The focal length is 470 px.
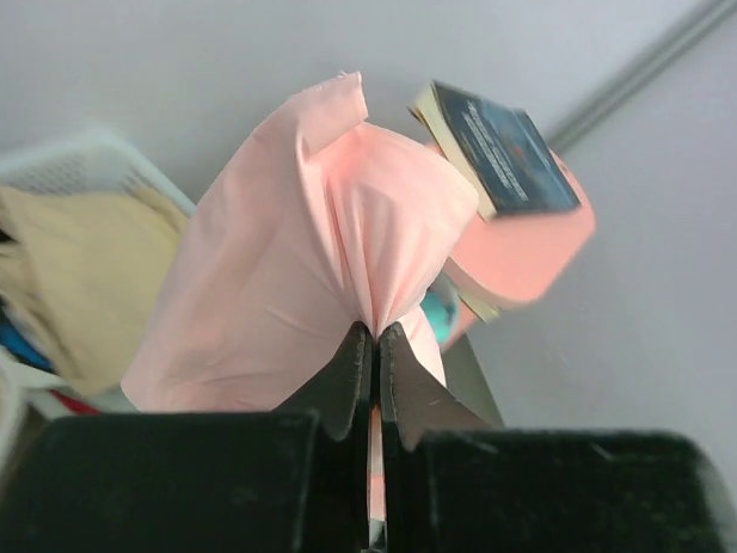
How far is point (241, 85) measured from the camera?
0.547 metres

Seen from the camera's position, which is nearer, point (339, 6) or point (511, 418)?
point (339, 6)

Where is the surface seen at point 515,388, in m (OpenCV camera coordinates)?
(0.277, 0.212, 0.877)

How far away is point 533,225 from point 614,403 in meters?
0.427

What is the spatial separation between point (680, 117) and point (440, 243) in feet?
2.416

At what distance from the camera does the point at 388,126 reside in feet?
2.248

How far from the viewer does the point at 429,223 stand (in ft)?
0.452

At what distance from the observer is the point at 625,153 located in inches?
29.13

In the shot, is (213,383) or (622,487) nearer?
(622,487)

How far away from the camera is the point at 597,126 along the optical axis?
2.540ft

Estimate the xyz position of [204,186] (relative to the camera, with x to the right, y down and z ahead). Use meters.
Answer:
(-0.240, -0.131, 0.684)

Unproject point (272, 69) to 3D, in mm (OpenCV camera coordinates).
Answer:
(-111, -241, 540)

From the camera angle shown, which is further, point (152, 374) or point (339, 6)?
point (339, 6)

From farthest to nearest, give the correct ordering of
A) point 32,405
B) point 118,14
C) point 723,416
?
1. point 723,416
2. point 118,14
3. point 32,405

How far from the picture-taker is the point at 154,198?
56.0 cm

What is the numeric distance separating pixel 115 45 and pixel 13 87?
11.3cm

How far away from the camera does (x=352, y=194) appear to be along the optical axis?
5.41 inches

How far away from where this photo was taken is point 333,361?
0.109 metres

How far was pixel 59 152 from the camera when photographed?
1.681 ft

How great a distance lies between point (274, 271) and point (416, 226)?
0.053 metres

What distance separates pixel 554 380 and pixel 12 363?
77.4 centimetres

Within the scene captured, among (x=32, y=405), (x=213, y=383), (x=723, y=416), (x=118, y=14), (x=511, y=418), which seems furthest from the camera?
(x=511, y=418)

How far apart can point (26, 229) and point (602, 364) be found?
2.616 feet
